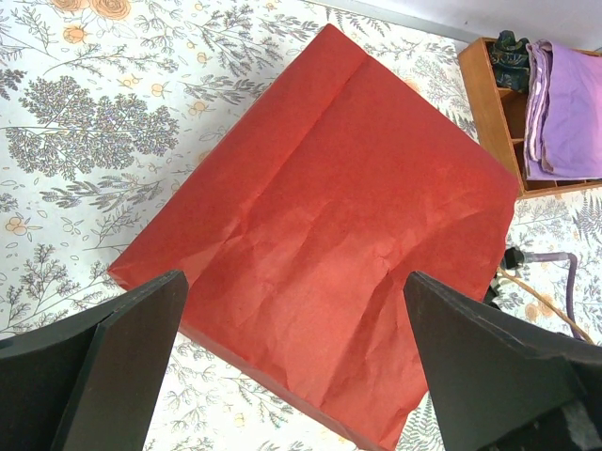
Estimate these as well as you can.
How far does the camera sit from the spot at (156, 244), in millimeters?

257 mm

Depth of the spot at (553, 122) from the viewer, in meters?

0.560 m

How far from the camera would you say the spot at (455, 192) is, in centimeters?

34.1 cm

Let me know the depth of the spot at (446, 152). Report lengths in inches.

13.8 in

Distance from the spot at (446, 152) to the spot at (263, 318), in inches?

9.1 in

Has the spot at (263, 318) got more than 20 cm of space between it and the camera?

yes

